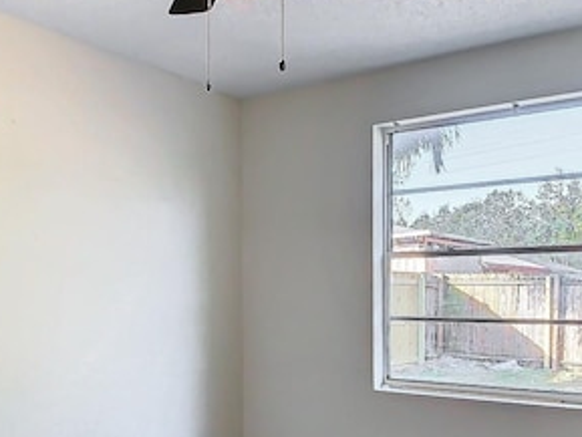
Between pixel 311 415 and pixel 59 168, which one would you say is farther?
pixel 311 415

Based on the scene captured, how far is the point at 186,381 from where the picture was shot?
3448 millimetres

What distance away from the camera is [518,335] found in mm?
3033

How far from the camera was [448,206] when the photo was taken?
10.9 ft

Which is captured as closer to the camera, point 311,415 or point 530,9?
point 530,9

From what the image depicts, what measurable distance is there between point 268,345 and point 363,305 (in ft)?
2.07

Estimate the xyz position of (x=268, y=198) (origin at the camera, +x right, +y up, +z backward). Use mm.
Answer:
(-120, 100, -3793)

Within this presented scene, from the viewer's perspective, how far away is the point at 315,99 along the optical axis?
3.68 m

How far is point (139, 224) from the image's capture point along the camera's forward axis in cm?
328

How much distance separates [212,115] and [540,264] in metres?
1.85

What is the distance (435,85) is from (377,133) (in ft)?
1.21

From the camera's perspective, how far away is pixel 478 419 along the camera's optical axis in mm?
3021

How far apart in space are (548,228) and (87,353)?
2.09 meters

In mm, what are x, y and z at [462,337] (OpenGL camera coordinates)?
(809, -565, -3202)

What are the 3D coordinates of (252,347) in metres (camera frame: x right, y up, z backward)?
(-0.21, -0.72, -3.78)

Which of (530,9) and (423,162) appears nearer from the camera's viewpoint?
(530,9)

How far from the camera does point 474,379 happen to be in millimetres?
3149

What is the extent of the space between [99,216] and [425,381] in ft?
5.65

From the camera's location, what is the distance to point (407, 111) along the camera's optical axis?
3.39 metres

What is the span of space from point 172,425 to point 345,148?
5.41 ft

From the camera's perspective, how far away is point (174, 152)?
11.5ft
